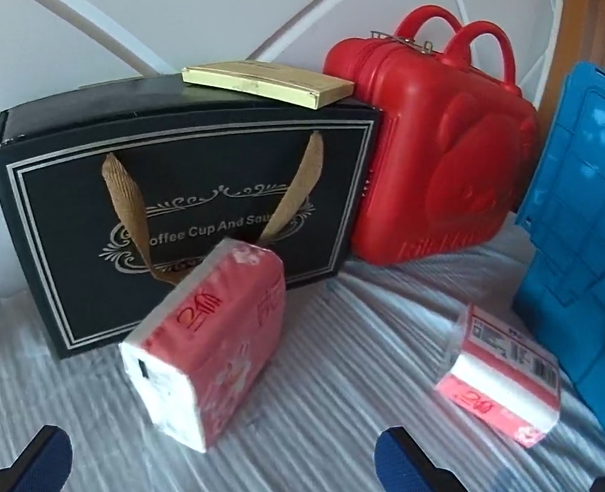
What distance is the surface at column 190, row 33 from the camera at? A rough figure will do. Roughly 12 in.
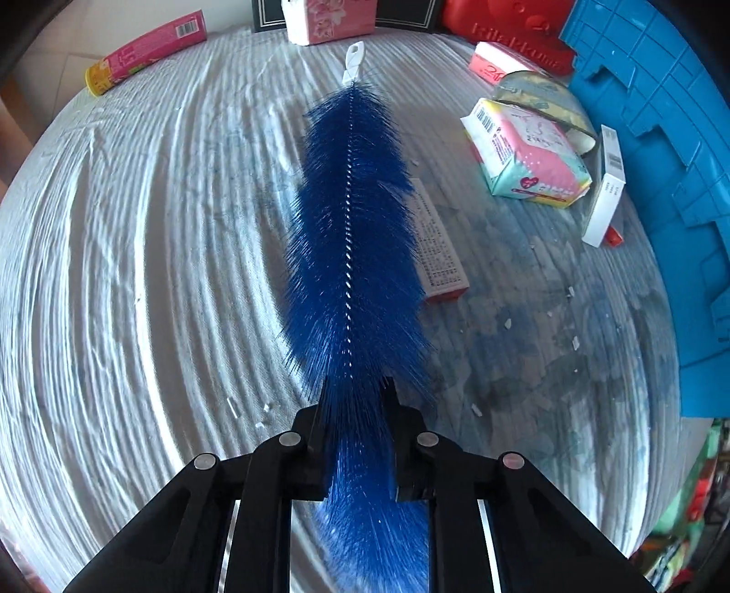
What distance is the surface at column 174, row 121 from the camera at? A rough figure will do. Roughly 7 in.
